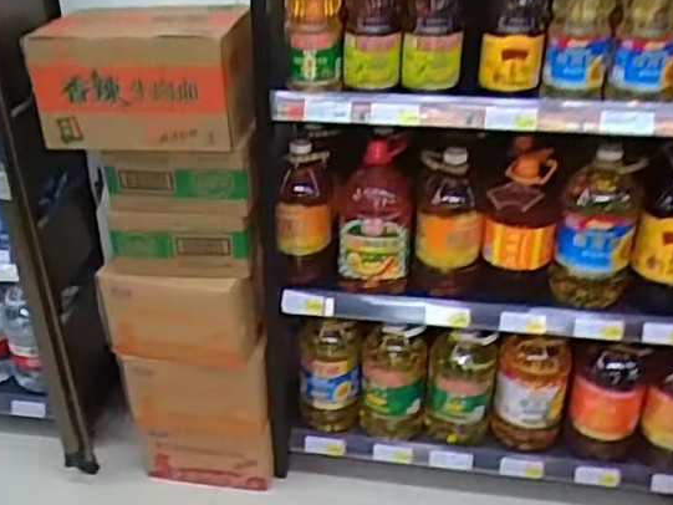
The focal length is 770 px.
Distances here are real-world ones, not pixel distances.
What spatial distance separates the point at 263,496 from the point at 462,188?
88.5cm

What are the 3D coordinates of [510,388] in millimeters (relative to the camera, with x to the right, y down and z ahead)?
(393, 309, 1758)

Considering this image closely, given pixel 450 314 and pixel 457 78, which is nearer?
pixel 457 78

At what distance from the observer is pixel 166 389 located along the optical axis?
172.6 cm

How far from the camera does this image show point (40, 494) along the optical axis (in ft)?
6.756

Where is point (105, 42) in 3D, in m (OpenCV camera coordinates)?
(-0.416, -0.376, 1.383)

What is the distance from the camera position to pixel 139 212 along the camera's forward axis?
5.093ft

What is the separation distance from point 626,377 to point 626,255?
11.74 inches

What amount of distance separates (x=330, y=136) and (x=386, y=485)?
84.6 centimetres

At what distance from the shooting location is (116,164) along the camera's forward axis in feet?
4.929

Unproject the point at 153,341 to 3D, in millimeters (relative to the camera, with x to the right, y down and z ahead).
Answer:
(-402, 195, 1674)

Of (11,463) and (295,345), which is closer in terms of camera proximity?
(295,345)

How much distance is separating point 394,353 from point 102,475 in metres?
0.821

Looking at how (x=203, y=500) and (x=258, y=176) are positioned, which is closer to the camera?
(x=258, y=176)

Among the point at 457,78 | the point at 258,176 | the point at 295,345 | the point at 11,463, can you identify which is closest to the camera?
the point at 457,78

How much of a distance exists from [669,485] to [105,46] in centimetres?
144.6

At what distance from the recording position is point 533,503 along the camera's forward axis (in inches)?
68.64

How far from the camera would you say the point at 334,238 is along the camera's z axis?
173.8 centimetres

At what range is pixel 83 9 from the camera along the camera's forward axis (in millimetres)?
1527

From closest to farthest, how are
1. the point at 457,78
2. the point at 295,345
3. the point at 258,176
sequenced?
the point at 457,78 → the point at 258,176 → the point at 295,345

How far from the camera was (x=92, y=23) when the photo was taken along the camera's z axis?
55.72 inches

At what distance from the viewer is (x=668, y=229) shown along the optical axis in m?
1.485

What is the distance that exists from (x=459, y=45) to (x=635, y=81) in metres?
0.300
